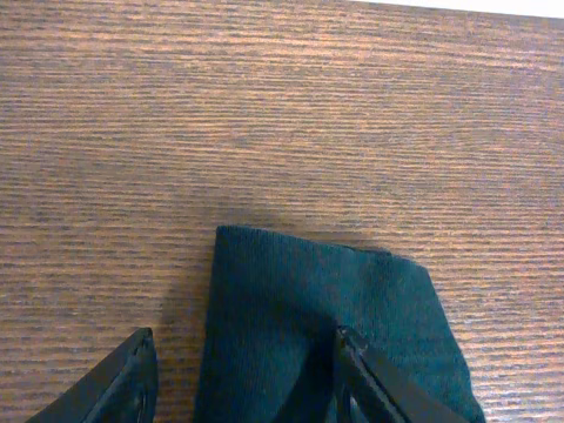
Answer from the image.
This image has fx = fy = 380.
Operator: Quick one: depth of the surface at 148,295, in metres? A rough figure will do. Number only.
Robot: 0.10
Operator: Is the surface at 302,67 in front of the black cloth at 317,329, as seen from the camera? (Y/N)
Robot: N.
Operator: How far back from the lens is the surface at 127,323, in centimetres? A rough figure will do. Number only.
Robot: 10
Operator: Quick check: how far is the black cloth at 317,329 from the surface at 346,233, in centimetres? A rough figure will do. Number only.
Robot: 3
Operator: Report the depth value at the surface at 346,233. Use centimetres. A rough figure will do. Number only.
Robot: 12
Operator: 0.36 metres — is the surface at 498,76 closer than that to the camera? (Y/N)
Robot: Y.
